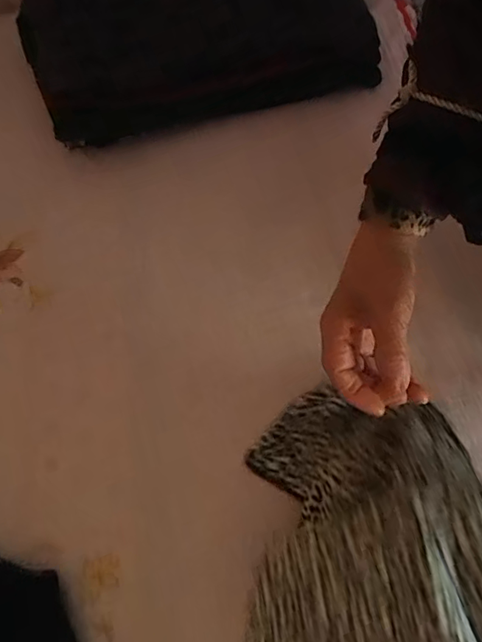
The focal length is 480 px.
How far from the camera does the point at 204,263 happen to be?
0.571 meters

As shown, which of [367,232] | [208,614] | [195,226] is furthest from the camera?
[195,226]

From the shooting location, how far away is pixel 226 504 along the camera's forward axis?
497 millimetres

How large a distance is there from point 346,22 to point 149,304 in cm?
44.3

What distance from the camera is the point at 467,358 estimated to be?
19.82 inches

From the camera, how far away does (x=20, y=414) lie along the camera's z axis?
53.0cm

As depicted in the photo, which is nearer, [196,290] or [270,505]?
[270,505]

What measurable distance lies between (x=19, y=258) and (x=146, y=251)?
0.530 ft

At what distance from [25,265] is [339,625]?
492 millimetres

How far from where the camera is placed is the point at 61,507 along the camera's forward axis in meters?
0.505

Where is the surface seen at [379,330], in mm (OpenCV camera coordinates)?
(90, 4, 313)

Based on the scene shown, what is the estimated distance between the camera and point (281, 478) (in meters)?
0.484

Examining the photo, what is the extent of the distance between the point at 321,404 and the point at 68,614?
0.281m

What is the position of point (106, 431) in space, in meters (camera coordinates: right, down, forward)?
(-0.133, 0.103, 0.518)

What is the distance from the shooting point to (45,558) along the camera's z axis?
49.1 centimetres

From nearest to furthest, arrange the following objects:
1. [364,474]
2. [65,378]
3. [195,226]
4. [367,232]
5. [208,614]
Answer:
[367,232]
[364,474]
[208,614]
[65,378]
[195,226]

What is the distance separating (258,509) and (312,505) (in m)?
0.064

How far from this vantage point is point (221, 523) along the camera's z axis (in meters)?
0.492

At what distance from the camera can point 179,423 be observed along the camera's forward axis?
517mm

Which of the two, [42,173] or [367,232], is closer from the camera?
[367,232]

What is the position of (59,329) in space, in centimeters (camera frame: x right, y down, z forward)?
(-20.1, 0.4, 55.7)

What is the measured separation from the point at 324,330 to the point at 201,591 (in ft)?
0.919
